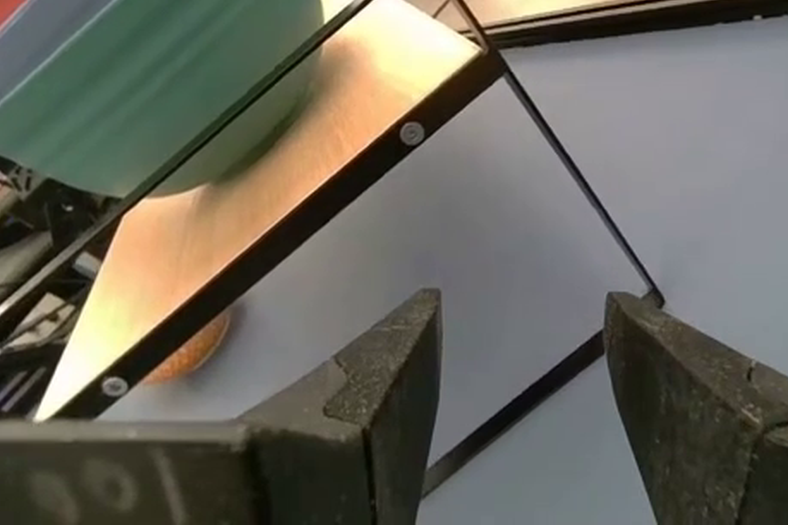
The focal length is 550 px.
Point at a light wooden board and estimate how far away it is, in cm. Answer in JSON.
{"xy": [392, 54], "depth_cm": 22.8}
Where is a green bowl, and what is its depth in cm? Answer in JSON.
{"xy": [217, 12], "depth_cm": 18.8}
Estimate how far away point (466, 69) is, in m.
0.180
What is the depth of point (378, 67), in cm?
22.7
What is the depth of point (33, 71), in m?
0.172
